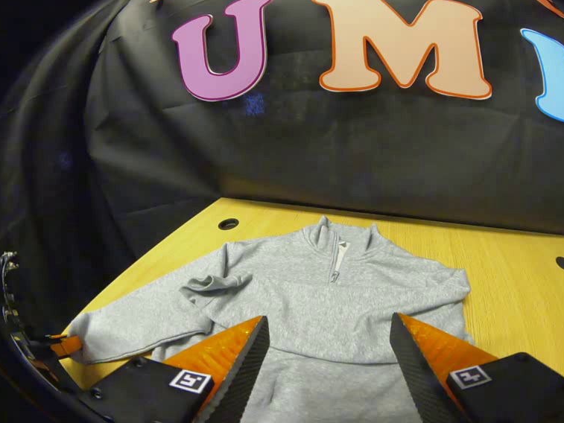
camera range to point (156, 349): 27 cm
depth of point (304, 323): 31 cm
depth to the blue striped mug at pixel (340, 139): blue striped mug not found
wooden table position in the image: (523, 296)
